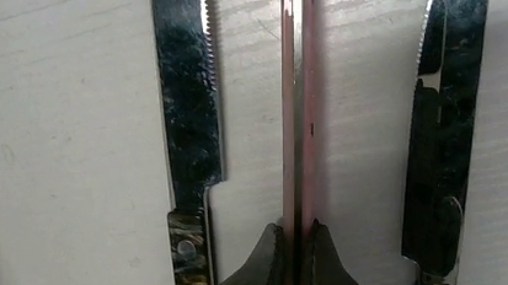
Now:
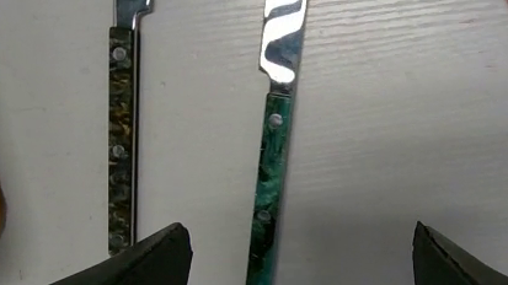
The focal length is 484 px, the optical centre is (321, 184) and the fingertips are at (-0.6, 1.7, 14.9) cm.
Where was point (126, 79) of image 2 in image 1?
[200, 281]
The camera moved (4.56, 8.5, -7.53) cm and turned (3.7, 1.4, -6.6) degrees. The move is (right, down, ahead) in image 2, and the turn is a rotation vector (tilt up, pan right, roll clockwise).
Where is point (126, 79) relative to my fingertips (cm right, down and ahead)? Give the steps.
In image 1: (200, 281)
Lens distortion: small
Corrected for the turn = (200, 281) rotated by (-3.7, -1.4, 6.6) degrees = (173, 299)
Disparity in y = 299 - 79 = 220 px
Pixels from centre = 299 - 184 = 115 px
Depth = (focal length * move down - pixels from centre * move ahead) / disparity = (484 * 8.5 - 115 * (-7.53)) / 220 = (4114 - (-865.95)) / 220 = 4979.95 / 220 = 22.6 cm
Right of the camera = (x - centre x) * depth / focal length = (126 - 321) * 22.6 / 484 = -9.1 cm
Down from the camera = (y - centre y) * depth / focal length = (79 - 184) * 22.6 / 484 = -4.9 cm
From the fingertips = (right, down, depth) - fingertips = (-9.1, -4.9, 22.6) - (-0.6, 1.7, 14.9) = (-8.5, -6.6, 7.7) cm
Between the fingers? no
